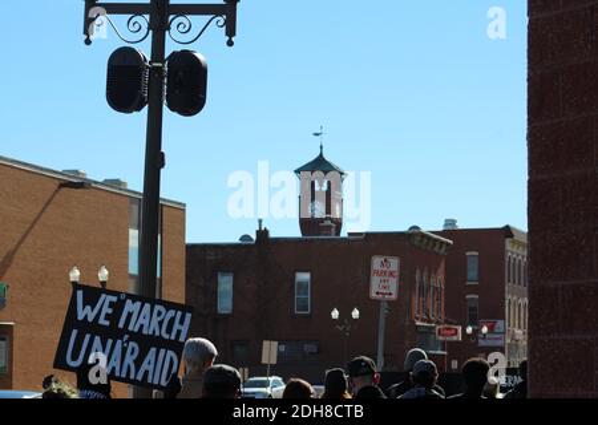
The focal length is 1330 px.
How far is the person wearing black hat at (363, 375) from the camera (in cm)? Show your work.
Opposite edges: (357, 356), (371, 399)
True size ~ 30.7 cm
Apparent size = sqrt((371 - 357)**2 + (399 - 356)**2) = 45 px
Depth = focal length * true size / apparent size = 1330 * 30.7 / 45 = 907.4 cm
